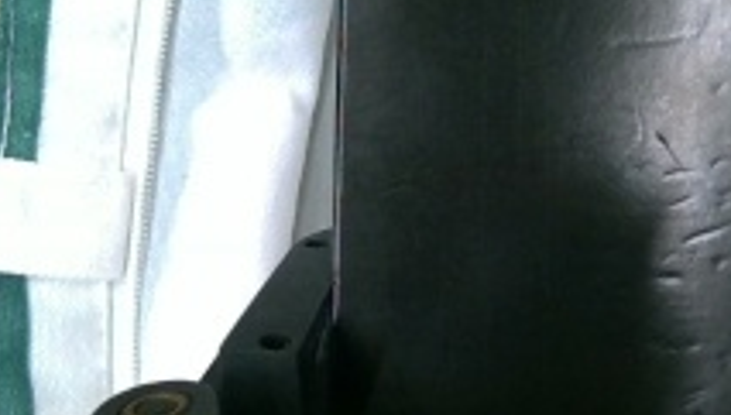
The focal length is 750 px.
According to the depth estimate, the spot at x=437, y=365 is 80 millimeters from the camera.
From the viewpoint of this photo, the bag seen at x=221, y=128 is 191 millimeters away.
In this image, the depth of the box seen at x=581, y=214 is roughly 79 millimeters.
